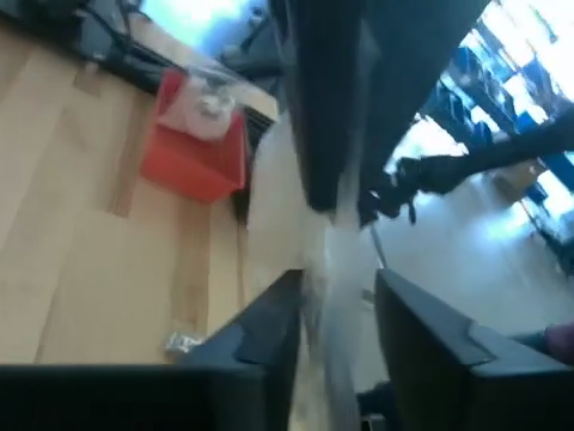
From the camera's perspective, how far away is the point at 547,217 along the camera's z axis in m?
4.793

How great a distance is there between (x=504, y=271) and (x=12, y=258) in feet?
13.224

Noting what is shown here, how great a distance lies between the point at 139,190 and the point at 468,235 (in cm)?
359.9

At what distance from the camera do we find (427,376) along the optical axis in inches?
2.75

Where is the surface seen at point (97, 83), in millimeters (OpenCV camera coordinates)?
(-225, -158, 474)

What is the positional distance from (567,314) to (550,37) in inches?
118.92

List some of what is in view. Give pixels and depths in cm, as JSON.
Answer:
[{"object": "sachet", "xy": [335, 305], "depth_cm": 9.2}]

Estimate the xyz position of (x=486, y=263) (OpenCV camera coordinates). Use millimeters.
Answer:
(1798, 437, 3382)

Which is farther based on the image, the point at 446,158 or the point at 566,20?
the point at 566,20

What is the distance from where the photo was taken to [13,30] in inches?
17.25

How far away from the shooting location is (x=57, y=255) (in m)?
0.327

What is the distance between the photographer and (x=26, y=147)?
367 mm

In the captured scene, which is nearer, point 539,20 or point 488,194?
point 539,20

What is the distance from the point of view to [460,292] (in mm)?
2701

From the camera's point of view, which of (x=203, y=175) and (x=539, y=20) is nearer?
(x=203, y=175)

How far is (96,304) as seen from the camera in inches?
12.73

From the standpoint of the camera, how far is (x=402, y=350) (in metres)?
0.082

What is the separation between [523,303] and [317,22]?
159.12 inches
